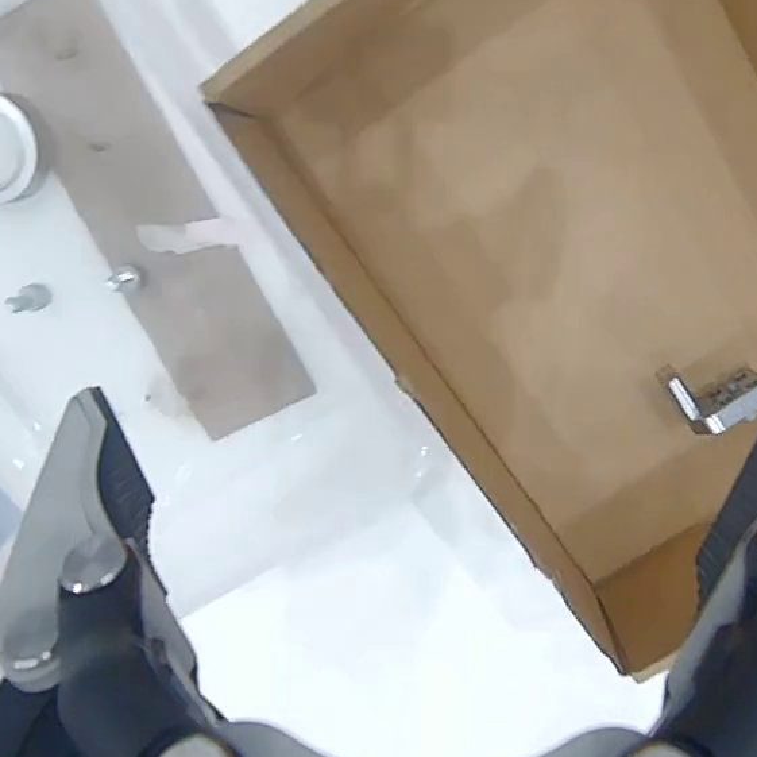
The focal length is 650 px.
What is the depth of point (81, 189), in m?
0.29
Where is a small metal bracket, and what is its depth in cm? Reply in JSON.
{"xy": [714, 400], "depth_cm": 32.1}
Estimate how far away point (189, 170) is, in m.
0.29
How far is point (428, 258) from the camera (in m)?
0.31
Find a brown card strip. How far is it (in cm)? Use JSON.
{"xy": [211, 332], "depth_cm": 31.6}
